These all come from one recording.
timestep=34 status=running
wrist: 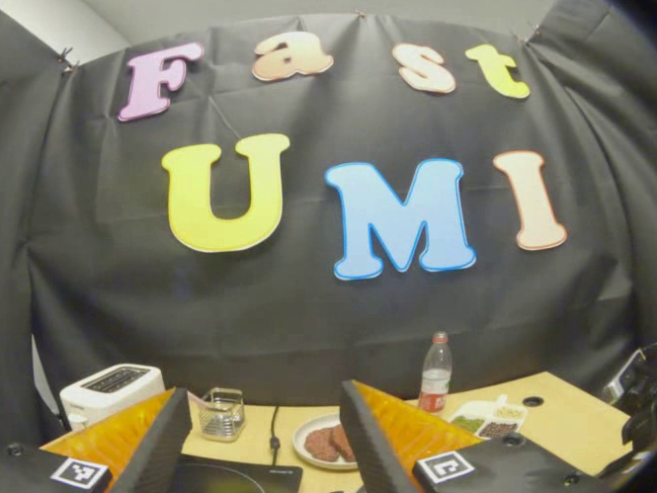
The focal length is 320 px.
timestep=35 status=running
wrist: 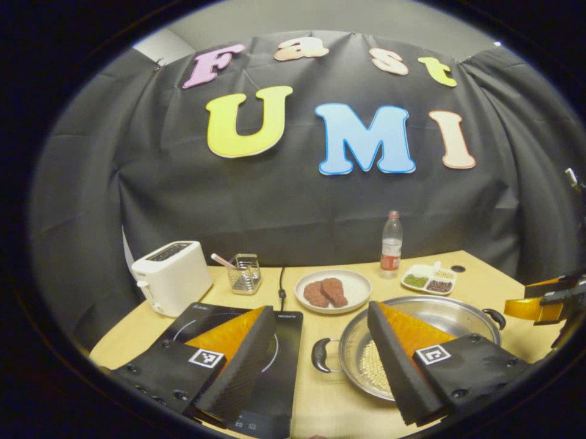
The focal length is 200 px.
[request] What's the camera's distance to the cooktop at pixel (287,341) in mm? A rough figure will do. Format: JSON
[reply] {"value_mm": 286}
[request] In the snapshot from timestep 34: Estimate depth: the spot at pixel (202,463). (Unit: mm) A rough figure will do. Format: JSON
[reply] {"value_mm": 364}
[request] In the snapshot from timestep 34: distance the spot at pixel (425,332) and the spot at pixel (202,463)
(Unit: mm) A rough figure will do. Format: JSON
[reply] {"value_mm": 597}
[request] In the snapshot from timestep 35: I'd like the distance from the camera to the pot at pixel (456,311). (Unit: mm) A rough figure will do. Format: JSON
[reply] {"value_mm": 259}
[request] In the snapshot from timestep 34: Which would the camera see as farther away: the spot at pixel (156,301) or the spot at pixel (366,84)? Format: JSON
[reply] {"value": "spot at pixel (366,84)"}
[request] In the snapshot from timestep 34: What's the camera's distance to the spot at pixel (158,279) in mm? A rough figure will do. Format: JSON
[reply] {"value_mm": 729}
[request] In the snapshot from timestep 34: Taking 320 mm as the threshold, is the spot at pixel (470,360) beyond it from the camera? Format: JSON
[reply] {"value": true}
